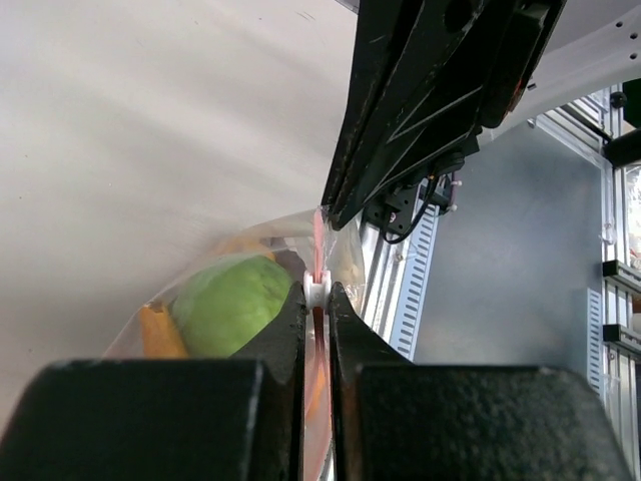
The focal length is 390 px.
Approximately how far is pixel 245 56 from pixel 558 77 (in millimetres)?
369

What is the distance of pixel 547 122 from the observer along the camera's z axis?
2.532 feet

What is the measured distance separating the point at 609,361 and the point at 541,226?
25.4 cm

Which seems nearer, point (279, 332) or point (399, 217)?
point (279, 332)

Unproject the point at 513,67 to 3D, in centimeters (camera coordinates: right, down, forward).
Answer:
(7.2, -6.7, 14.8)

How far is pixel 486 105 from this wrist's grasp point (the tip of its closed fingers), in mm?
104

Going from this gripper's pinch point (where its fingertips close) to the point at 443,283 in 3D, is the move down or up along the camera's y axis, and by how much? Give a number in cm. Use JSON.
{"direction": "down", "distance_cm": 3.8}

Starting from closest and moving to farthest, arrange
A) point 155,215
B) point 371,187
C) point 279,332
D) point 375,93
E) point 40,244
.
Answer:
point 279,332
point 375,93
point 371,187
point 40,244
point 155,215

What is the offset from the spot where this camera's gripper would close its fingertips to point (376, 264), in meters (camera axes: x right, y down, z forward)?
(0.070, 0.009, 0.362)

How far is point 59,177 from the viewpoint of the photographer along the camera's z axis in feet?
1.253

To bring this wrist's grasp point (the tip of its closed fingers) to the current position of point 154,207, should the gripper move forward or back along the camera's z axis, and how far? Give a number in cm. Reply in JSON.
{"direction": "forward", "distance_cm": 26.3}

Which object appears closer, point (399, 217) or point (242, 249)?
point (242, 249)

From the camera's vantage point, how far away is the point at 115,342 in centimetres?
36.4

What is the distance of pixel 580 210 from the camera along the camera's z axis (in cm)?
73.9

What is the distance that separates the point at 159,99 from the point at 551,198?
0.665 meters

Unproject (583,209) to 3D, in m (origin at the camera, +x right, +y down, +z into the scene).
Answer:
(0.499, -0.065, 0.745)

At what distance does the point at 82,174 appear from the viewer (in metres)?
0.391

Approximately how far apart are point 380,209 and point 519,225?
0.926 ft

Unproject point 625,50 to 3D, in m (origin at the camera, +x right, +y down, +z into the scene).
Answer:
(0.282, -0.181, 0.363)

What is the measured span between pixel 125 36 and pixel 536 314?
0.687 meters

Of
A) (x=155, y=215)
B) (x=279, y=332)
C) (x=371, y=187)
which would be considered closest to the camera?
(x=279, y=332)

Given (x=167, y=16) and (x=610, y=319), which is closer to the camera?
(x=167, y=16)

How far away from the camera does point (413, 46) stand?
12.7 cm

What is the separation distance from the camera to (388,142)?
0.481ft

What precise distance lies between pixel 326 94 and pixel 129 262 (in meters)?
0.344

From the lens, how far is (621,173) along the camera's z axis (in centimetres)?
84.2

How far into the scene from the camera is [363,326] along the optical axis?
0.332 ft
